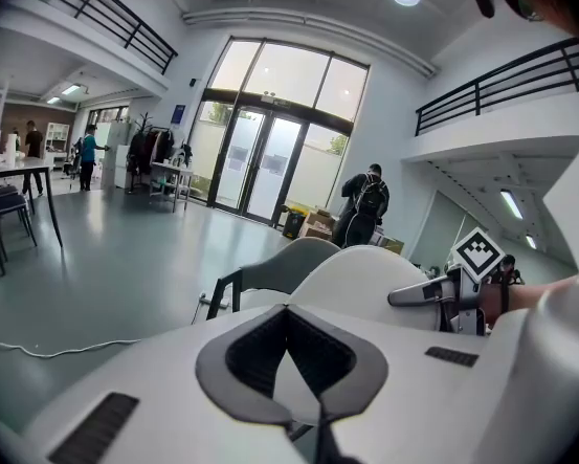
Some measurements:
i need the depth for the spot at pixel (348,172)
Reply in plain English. Maybe 2.93m.
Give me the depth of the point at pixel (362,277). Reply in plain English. Depth: 0.27m.
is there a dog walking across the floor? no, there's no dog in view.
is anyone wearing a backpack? yes, the person standing near the boxes has a dark backpack on.
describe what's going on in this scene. it's a big, bright indoor space with a shiny grey-green floor, tall glass doors and railings up on an upper level. a few people are standing around in the background, with tables, chairs and cardboard boxes about. up close there are dark gripper fingers over a white surface, and another gripper with a black and white square marker is off to the right.
